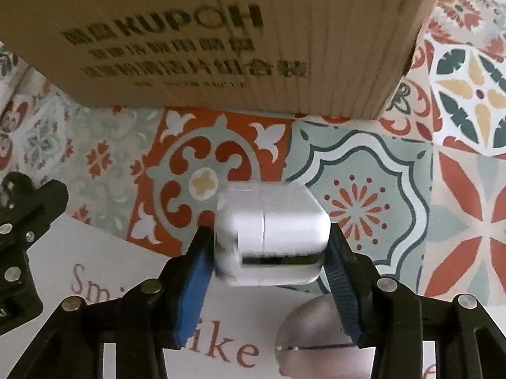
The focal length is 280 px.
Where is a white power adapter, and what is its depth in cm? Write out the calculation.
Position in the image: (272, 234)
Edge pixels: (215, 234), (329, 234)
Size in pixels = 329 - 215 = 114 px
True size: about 4.3 cm
Distance from the camera = focal length * true size / size in pixels = 280 * 4.3 / 114 = 10.6 cm
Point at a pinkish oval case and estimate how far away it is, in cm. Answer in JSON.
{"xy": [322, 343], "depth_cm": 10.8}
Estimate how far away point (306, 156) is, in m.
0.17
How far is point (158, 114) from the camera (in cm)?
19.1
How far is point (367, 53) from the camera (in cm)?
10.3
